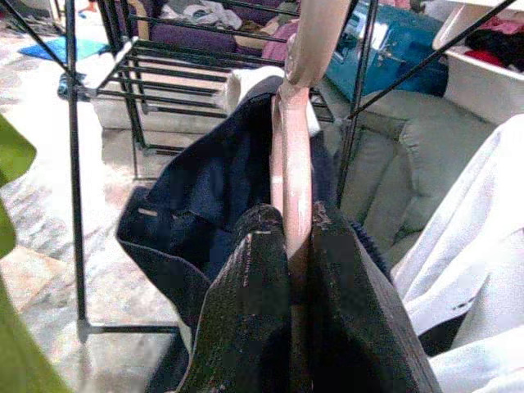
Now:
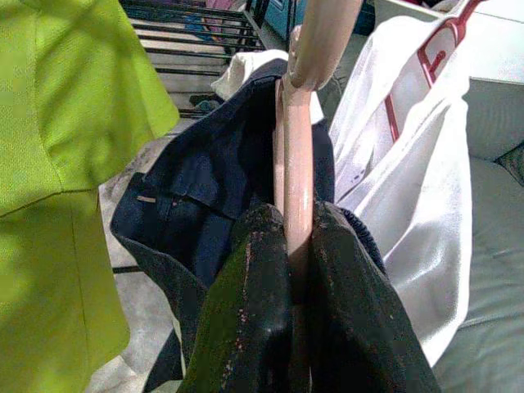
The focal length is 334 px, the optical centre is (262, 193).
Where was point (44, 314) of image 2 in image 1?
out of view
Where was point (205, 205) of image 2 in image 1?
moved
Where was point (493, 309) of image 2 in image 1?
out of view
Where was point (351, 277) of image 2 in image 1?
on the gripper
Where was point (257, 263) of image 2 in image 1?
on the gripper
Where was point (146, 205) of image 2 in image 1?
moved
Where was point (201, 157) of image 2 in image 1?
moved
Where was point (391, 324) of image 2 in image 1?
on the gripper
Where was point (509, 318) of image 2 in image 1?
out of view
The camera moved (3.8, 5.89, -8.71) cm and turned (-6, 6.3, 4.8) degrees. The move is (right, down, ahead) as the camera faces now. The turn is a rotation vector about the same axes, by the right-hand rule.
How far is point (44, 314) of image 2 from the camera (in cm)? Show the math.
In image 1: out of view, so can't triangulate
Depth ~ 33.8 cm
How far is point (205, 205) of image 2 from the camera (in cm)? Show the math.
In image 1: it moved, so can't triangulate
Depth ~ 19.7 cm
